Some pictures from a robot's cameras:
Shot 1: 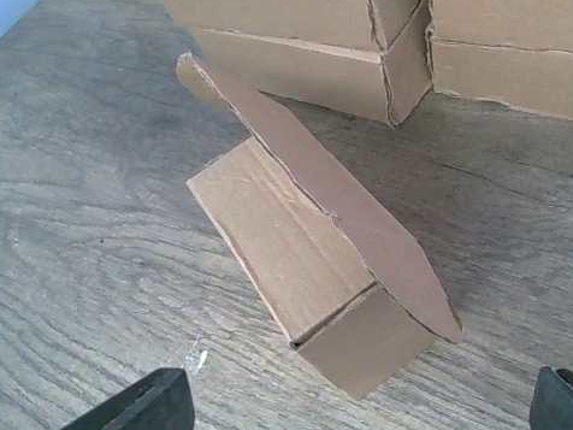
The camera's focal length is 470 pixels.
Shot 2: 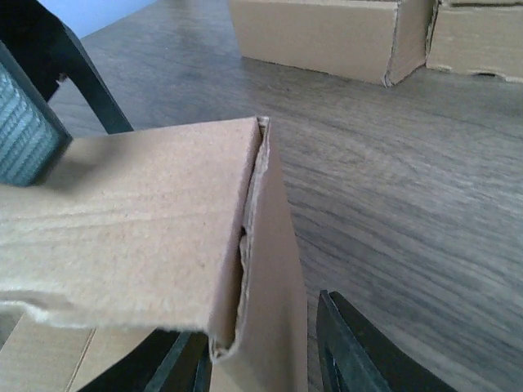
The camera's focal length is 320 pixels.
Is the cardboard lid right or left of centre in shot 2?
left
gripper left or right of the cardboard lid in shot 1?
left
